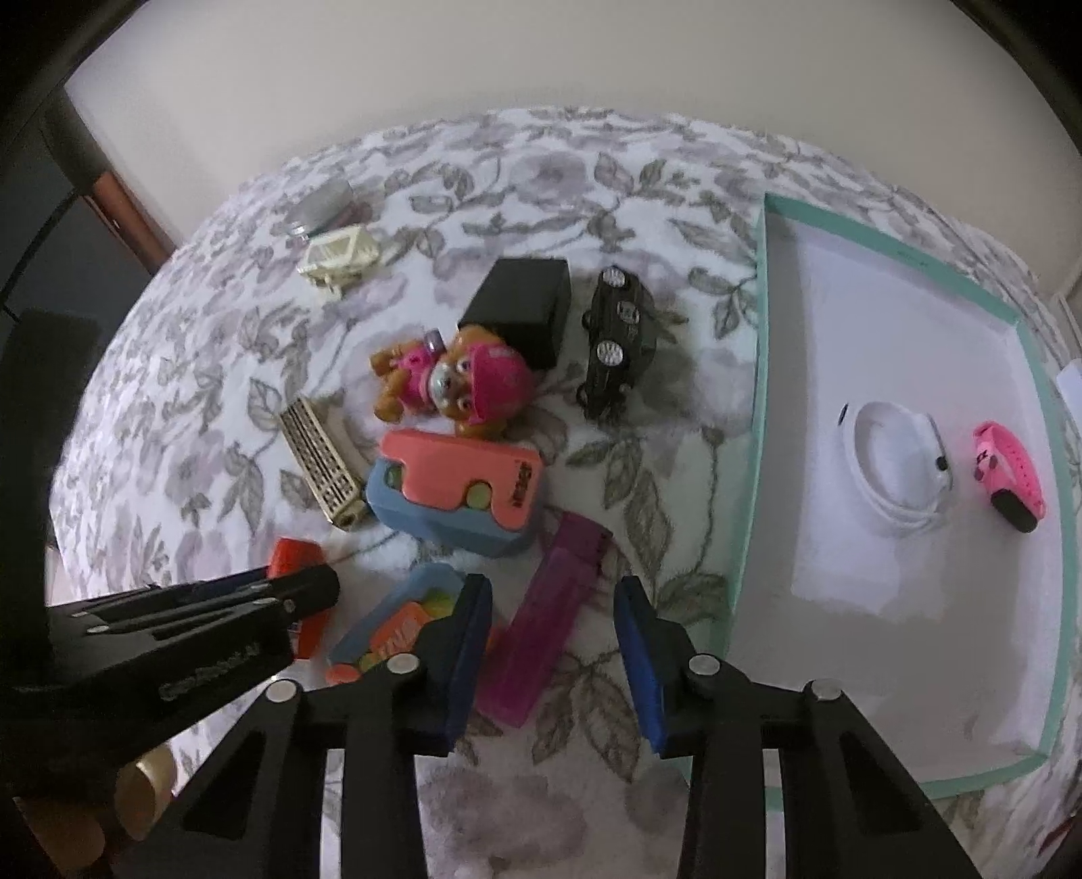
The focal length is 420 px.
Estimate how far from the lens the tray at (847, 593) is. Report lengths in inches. 5.0 in
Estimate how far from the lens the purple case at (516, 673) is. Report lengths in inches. 5.2 in
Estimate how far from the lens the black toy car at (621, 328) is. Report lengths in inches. 6.0 in
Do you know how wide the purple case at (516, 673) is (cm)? 2.0 cm
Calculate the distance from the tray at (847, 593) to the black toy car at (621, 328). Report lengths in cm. 13.8 cm
